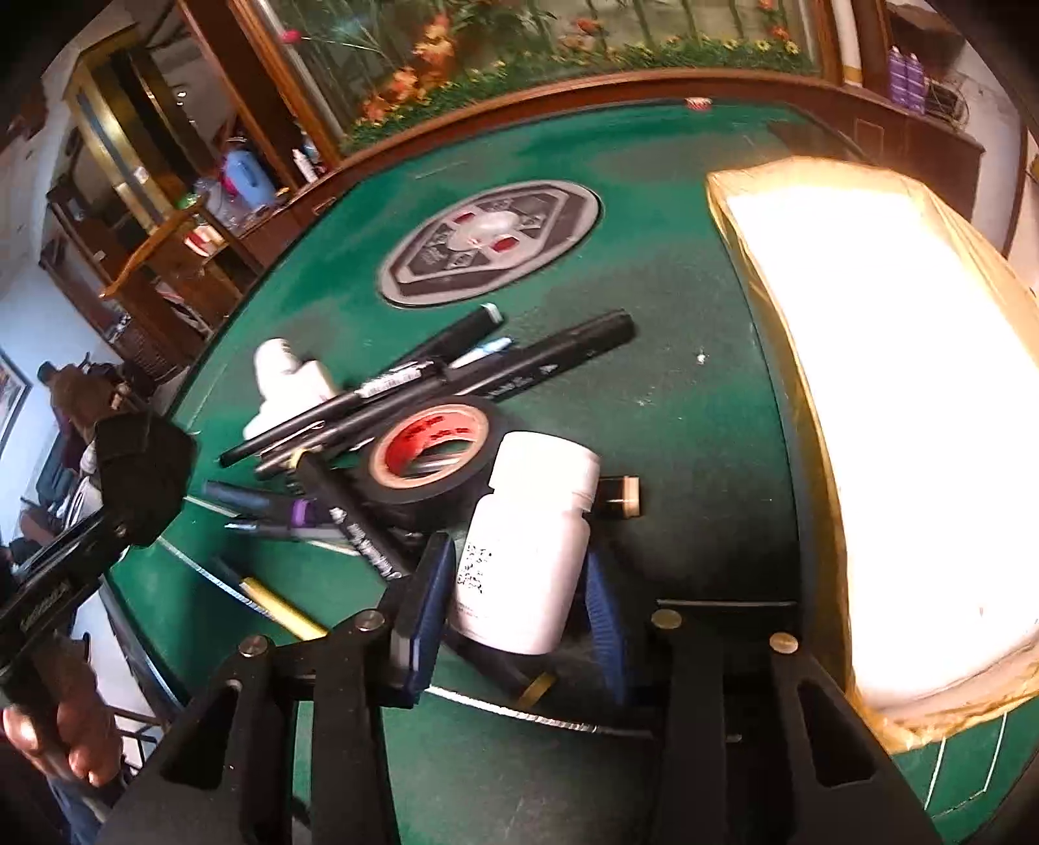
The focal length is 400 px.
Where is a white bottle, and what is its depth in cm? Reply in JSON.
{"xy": [526, 540], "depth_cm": 9.6}
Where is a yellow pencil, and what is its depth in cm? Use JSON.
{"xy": [280, 605], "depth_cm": 15.2}
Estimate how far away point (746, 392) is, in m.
0.15
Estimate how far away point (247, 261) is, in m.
0.98
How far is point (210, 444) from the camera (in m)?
0.27
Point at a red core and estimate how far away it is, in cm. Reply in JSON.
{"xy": [429, 449], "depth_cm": 17.4}
